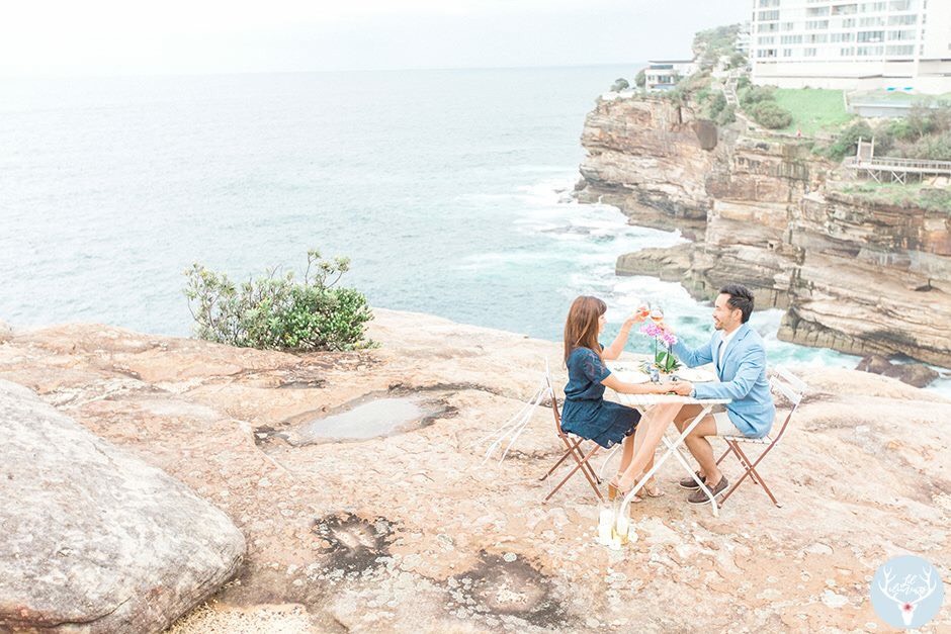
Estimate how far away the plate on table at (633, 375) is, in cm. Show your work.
Edge pixels: (612, 372), (649, 378)
Physical size ≈ 35.9 cm
Size in the image = √((649 - 612)² + (378 - 372)²) = 37 px
Focal length ≈ 830 px
Depth = focal length × physical size / size in the image = 830 × 35.9 / 37 = 805.3 cm
